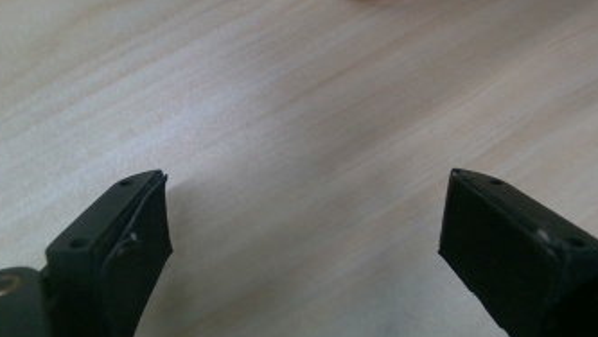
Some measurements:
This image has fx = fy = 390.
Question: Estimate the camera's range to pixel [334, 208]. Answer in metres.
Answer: Approximately 0.124 m.

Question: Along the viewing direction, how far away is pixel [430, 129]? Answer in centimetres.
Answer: Approximately 13.4 cm.

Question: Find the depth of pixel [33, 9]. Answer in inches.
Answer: Approximately 4.2 in.

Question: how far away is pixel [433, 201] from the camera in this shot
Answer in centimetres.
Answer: Approximately 13.2 cm.

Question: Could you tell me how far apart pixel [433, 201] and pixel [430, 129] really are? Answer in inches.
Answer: Approximately 0.9 in.

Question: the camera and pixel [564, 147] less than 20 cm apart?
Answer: Yes.

